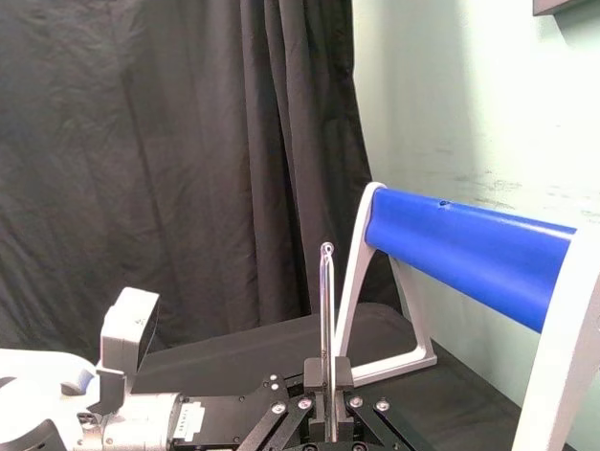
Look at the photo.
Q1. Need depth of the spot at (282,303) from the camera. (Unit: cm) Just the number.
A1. 103.8

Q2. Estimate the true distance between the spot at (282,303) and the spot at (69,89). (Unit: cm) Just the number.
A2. 86.7

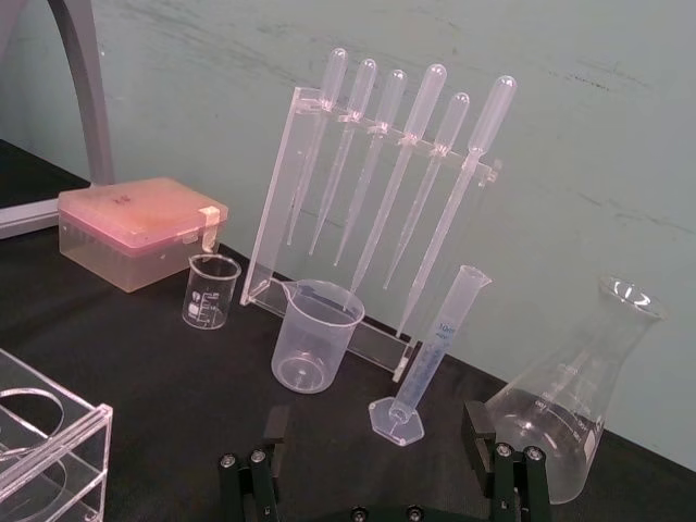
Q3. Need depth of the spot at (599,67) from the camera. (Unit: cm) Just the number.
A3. 50.6

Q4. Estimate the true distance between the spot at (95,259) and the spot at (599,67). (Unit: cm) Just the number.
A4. 57.7

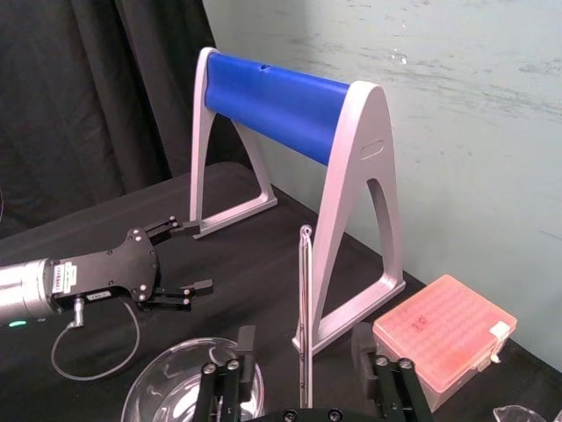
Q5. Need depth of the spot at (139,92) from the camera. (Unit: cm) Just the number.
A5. 92.2

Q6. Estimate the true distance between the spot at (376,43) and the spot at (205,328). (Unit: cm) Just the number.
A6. 61.1

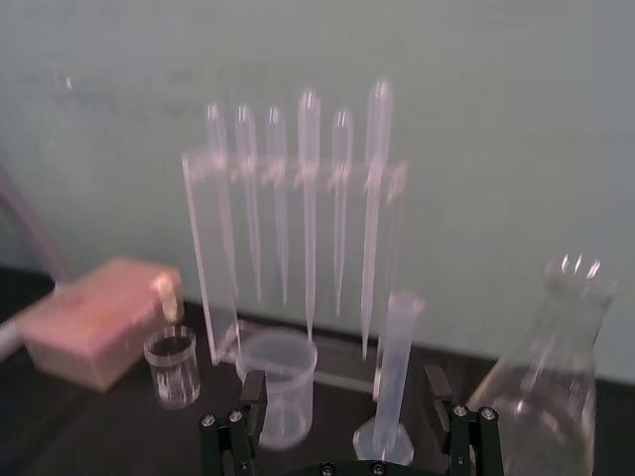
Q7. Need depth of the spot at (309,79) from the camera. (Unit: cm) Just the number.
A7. 54.7

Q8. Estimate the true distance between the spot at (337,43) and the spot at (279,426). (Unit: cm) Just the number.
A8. 46.5

